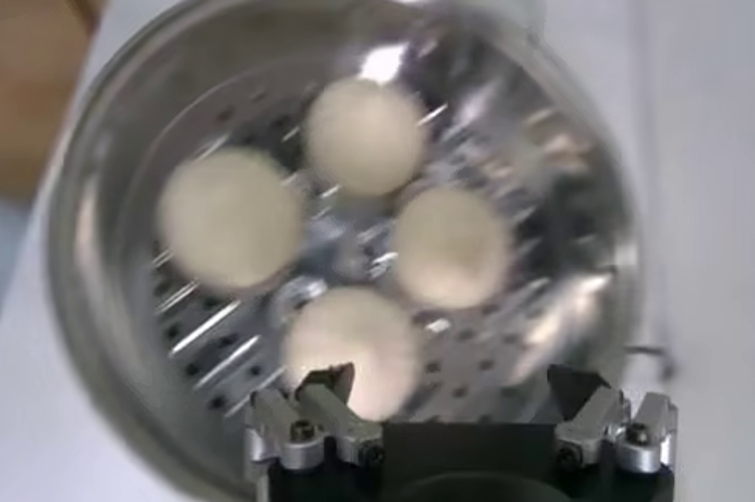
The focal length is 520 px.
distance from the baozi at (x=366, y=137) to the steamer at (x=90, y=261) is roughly 15.9 cm
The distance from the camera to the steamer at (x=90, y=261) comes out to 23.3 cm.
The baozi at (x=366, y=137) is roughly 7.6 cm across.
